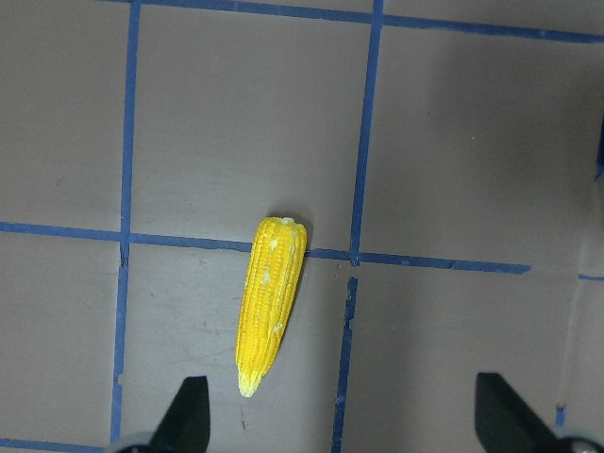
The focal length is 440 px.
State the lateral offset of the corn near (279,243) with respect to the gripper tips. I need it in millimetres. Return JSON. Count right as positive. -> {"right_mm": -38}
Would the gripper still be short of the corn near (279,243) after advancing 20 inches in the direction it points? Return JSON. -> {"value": false}
